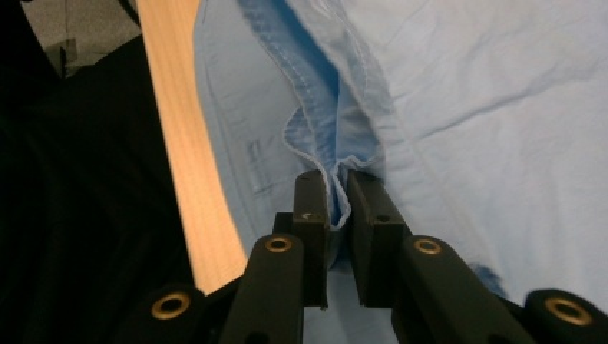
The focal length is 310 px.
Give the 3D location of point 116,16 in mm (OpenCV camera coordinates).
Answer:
(-684, -570, 1133)

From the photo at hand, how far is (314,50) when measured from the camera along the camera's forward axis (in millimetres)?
158

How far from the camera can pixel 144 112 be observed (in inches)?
11.67

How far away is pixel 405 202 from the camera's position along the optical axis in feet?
0.433

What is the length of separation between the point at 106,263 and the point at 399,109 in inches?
9.58

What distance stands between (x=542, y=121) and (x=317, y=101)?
0.348ft

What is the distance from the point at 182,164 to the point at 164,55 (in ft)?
0.273

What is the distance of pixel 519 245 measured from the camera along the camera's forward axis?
4.72 inches

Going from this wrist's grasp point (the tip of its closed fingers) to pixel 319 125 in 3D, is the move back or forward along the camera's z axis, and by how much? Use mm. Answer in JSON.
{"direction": "forward", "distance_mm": 29}

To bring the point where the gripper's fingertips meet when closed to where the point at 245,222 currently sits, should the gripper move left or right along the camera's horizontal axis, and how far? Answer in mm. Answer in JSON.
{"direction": "left", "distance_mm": 34}

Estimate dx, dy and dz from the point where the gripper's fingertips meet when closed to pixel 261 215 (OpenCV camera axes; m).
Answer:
(-0.027, 0.012, 0.022)

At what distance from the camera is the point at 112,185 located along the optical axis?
0.887 feet

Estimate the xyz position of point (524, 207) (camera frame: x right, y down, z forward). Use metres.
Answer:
(0.090, 0.014, 0.127)

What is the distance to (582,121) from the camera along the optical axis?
0.143 metres

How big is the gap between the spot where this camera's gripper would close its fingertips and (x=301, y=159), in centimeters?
2.7

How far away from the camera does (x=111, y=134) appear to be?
0.950ft

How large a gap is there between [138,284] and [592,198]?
0.285m

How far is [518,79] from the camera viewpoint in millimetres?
158

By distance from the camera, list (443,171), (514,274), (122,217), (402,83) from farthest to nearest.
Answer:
(122,217) → (402,83) → (443,171) → (514,274)

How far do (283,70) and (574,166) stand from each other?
141 millimetres

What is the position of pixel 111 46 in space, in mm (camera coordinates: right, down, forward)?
(-660, -430, 1060)

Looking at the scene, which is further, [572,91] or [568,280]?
[572,91]

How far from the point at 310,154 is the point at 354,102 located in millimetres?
29

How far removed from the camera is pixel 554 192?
0.129 metres

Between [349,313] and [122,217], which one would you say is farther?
[122,217]

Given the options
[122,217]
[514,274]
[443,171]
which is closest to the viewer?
[514,274]

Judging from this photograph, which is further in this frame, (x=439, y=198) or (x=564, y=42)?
(x=564, y=42)
